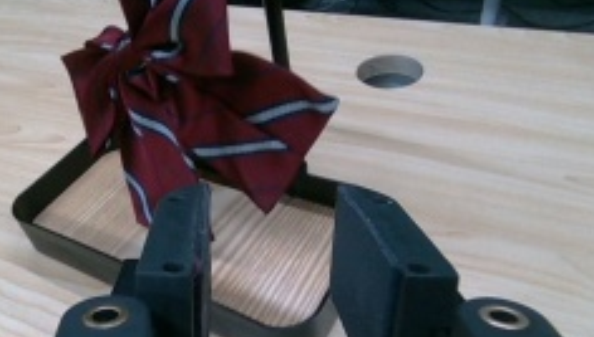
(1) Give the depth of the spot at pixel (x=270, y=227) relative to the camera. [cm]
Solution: The spot at pixel (x=270, y=227) sits about 30.4 centimeters away.
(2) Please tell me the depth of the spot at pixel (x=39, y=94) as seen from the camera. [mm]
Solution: Somewhere near 465 millimeters.
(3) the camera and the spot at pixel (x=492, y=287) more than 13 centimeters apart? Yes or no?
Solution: yes
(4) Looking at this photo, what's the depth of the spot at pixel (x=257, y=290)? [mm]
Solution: Approximately 272 millimeters.
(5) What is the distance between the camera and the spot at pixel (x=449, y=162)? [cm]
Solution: It's 34.9 centimeters away.
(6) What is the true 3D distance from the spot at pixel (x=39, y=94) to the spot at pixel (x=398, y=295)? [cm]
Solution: Looks like 46.5 centimeters.
